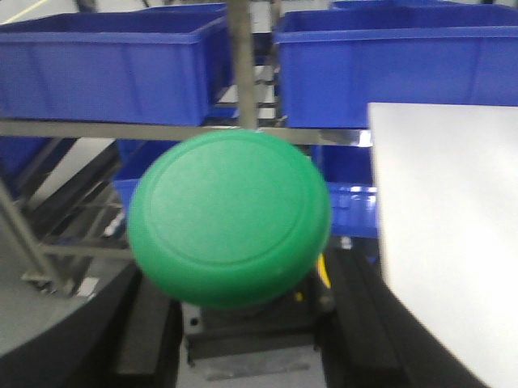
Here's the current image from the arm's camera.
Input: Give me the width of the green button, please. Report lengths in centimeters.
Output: about 4cm
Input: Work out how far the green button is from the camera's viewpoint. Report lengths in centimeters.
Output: about 8cm
